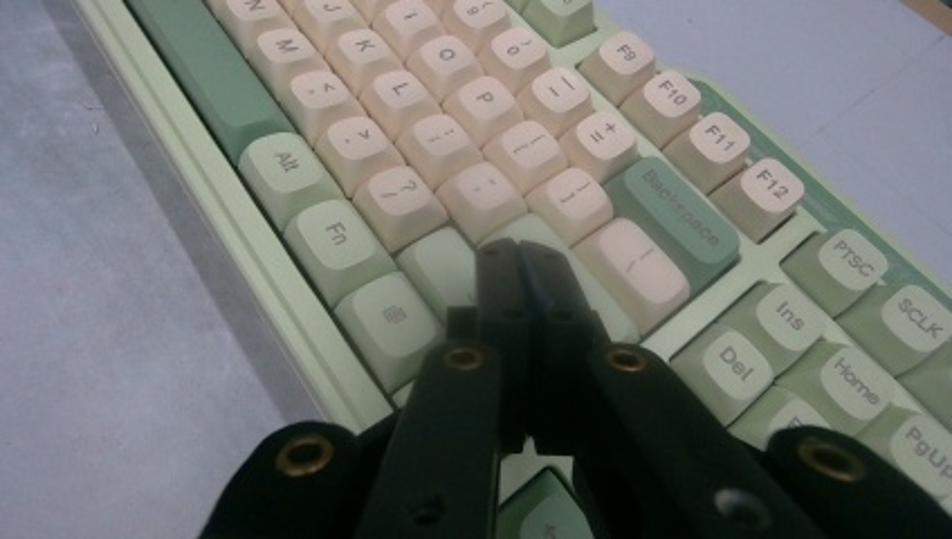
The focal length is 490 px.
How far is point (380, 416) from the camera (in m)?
0.100
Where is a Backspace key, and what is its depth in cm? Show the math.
Position in the image: (679, 221)
Edges: (628, 168), (720, 272)
Size in the image = √((720 - 628)² + (272 - 168)²) = 139 px
True size ≈ 3.5 cm
Distance from the camera = focal length · true size / size in the image = 490 · 3.5 / 139 = 12.3 cm
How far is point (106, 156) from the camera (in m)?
0.140
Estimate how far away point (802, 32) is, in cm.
24.7
